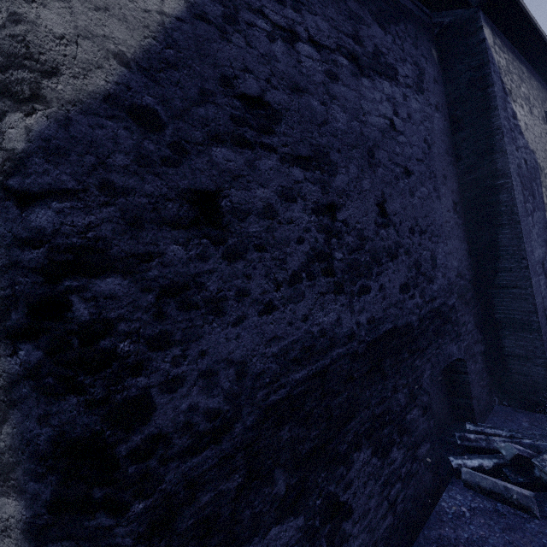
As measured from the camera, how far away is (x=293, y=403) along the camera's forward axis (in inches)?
88.9

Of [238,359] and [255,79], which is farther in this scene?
[255,79]

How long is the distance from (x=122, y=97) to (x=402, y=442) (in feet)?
13.7

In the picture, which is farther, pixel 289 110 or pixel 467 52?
pixel 467 52

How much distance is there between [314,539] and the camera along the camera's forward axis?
7.36 ft

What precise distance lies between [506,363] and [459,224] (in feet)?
8.87

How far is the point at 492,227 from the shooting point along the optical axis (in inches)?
189

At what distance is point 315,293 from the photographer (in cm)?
254

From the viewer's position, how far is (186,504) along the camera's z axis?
5.59 feet

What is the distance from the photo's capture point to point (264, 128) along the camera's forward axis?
7.86 feet

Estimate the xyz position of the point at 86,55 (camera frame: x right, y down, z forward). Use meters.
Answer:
(-1.13, -1.31, 1.65)

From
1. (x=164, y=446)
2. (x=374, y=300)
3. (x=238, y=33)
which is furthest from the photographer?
(x=374, y=300)

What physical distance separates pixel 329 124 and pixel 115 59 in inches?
78.9

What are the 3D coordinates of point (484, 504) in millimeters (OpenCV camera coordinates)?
(2615, 2869, 3395)

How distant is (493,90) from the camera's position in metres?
4.50

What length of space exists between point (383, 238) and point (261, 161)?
180 centimetres

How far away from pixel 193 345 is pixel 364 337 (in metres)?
1.84

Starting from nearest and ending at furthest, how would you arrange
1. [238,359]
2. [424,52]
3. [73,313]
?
1. [73,313]
2. [238,359]
3. [424,52]

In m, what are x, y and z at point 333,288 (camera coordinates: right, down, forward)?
(0.59, 0.15, 2.69)

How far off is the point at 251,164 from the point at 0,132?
153 cm

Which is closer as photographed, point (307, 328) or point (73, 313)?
point (73, 313)

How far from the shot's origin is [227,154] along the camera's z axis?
84.7 inches

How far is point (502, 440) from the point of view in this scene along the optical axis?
13.5ft
